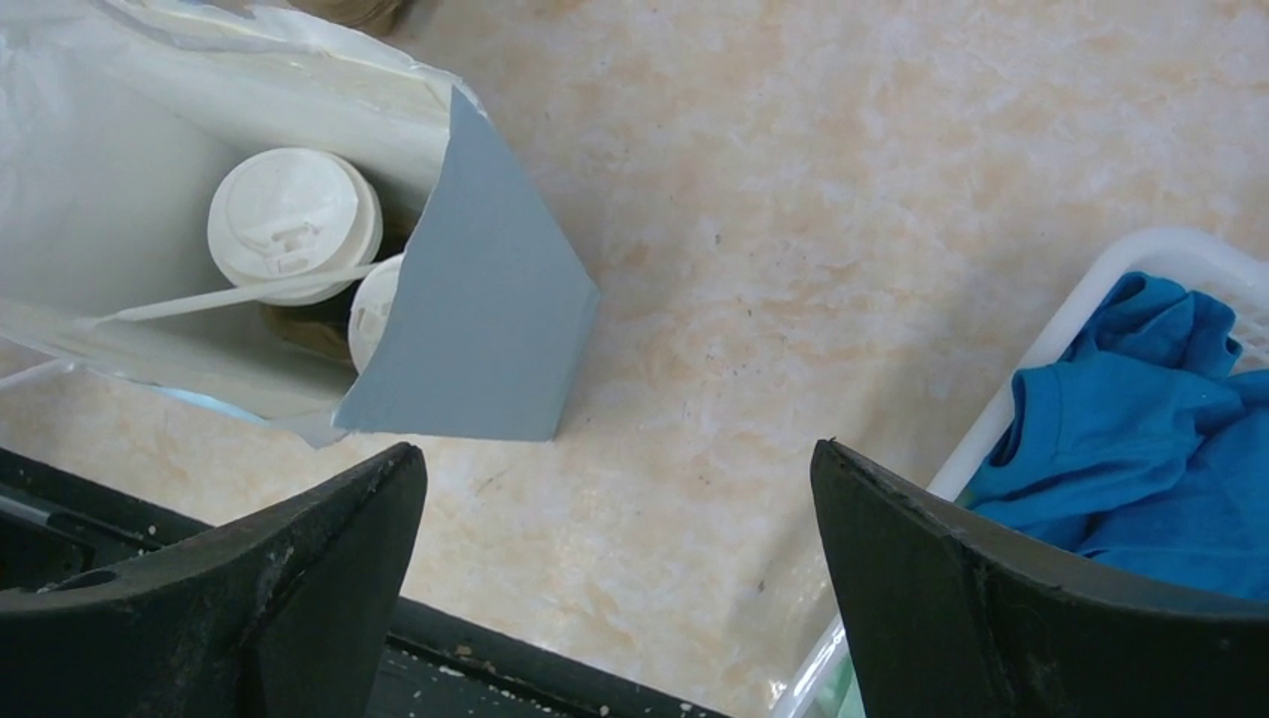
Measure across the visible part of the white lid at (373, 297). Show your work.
True size ~ 5.5 cm
Edge pixels: (353, 364), (385, 261)
Apparent size = sqrt((385 - 353)**2 + (364 - 261)**2) = 108 px
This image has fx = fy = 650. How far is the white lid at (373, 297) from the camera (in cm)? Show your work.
Depth = focal length * true size / apparent size = 650 * 5.5 / 108 = 33.1 cm
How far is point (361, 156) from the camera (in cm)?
35.0
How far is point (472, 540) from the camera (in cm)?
44.9
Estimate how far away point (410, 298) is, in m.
0.20
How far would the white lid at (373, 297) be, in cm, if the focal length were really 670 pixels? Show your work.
Depth = focal length * true size / apparent size = 670 * 5.5 / 108 = 34.1 cm
